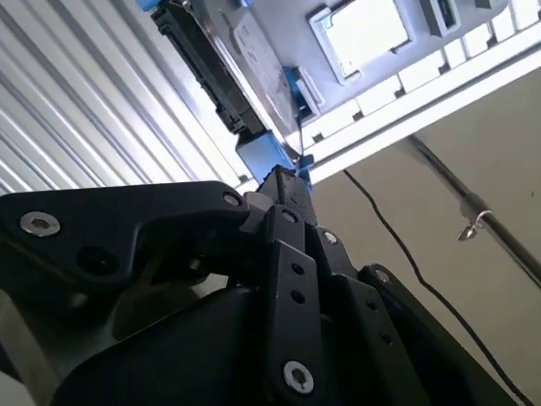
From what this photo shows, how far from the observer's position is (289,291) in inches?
3.31

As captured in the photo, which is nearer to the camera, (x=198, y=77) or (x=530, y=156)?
(x=198, y=77)

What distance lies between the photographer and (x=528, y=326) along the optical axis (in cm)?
164.7

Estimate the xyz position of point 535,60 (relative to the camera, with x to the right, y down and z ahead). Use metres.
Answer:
(0.219, -0.117, 0.314)

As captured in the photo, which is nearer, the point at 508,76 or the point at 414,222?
the point at 508,76

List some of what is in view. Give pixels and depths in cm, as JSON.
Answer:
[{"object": "disk", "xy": [230, 65], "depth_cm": 16.9}]

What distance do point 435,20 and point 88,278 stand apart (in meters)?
0.298

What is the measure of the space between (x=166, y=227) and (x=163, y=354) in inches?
1.37

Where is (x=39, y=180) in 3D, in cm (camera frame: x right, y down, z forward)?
(-22.6, -2.2, 37.6)

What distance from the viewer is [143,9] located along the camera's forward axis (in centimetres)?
14.7

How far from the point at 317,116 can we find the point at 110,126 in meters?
0.186

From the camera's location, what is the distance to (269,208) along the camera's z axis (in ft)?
0.405

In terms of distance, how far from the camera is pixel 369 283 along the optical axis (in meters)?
0.111

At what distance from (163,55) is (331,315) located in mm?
284

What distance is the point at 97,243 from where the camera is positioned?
74mm

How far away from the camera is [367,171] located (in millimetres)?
1264

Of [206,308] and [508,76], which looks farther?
[508,76]

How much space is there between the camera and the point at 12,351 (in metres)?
0.071
